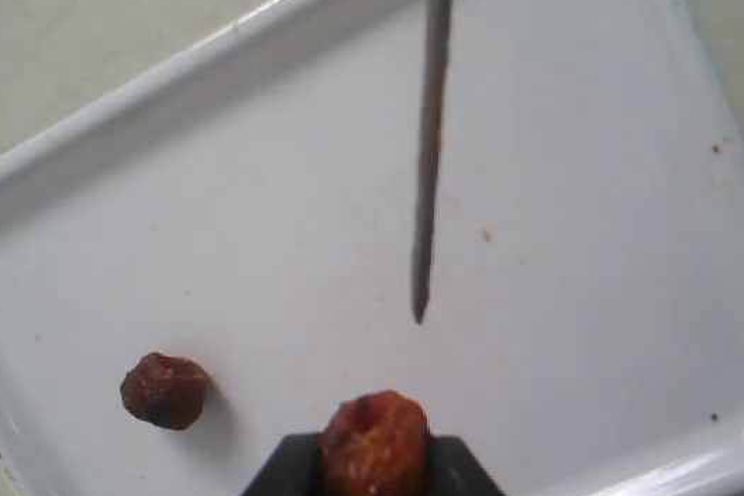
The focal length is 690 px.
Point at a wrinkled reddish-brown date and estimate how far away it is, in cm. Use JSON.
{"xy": [375, 438], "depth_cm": 10.8}
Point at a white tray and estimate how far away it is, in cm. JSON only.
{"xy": [214, 216], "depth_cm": 22.5}
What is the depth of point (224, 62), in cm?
21.5
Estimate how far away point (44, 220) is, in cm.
23.2
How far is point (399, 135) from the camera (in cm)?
21.3
